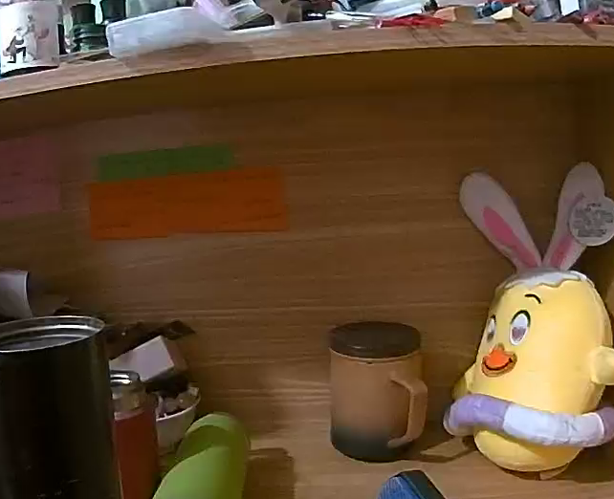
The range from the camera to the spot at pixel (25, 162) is 593 millimeters.
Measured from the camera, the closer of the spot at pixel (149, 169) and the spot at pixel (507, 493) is the spot at pixel (507, 493).
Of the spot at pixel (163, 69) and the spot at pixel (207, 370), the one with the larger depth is the spot at pixel (207, 370).
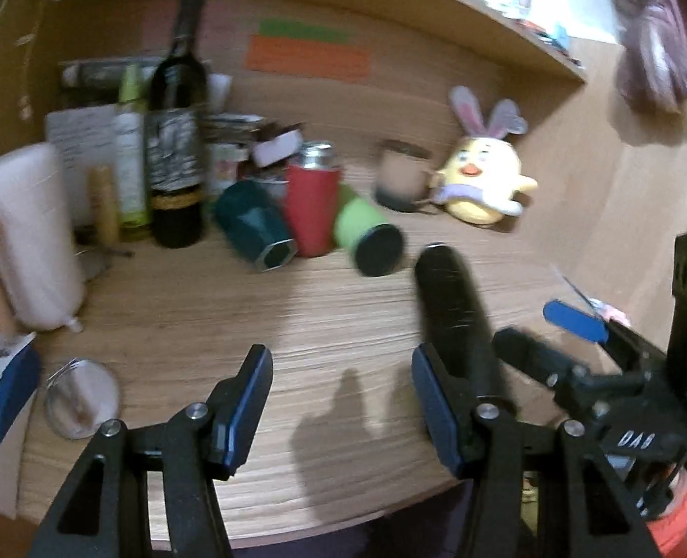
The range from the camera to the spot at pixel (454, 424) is 71 millimeters.
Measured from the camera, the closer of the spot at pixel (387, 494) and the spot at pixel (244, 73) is the spot at pixel (387, 494).
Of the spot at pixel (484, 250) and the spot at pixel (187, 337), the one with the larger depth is the spot at pixel (484, 250).
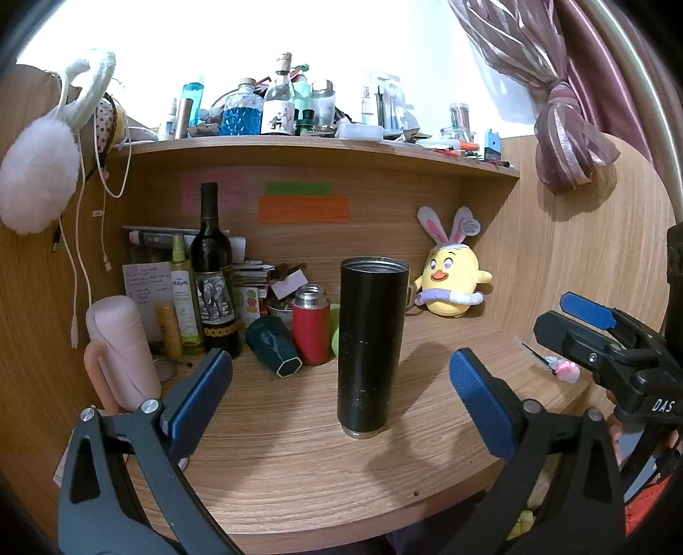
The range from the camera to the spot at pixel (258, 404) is 319 millimeters.
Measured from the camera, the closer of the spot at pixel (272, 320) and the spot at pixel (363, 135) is the spot at pixel (363, 135).
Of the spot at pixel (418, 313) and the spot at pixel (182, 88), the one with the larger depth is the spot at pixel (418, 313).
